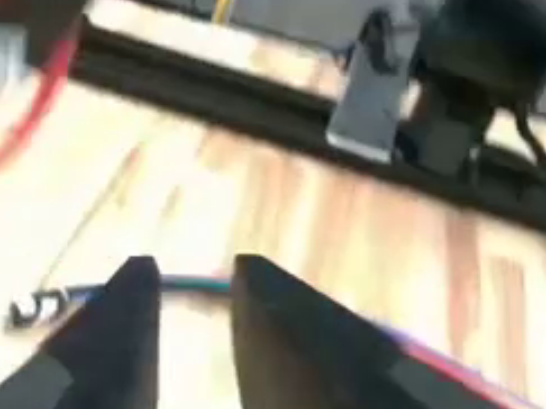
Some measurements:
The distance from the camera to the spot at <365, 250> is 54 cm.
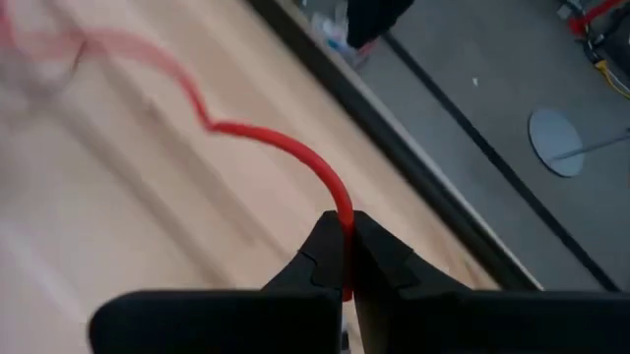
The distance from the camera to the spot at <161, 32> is 28 cm.
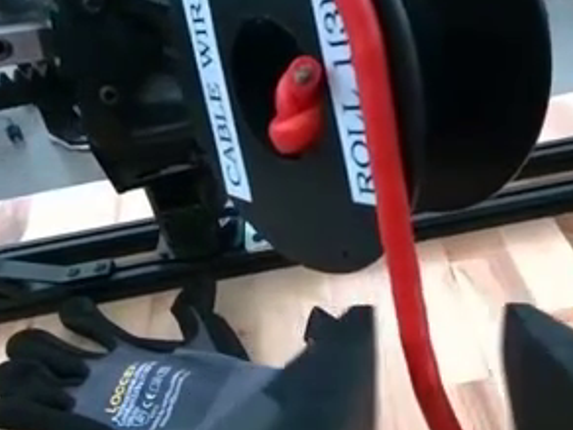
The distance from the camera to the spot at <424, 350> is 10 cm.
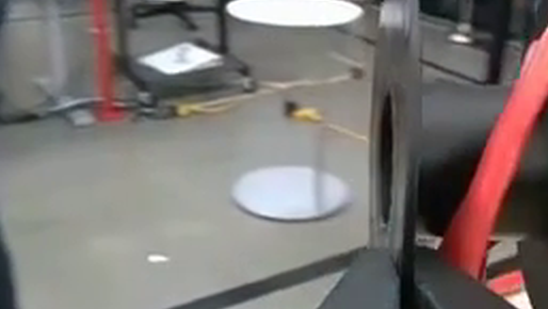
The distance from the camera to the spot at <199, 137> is 295 cm.
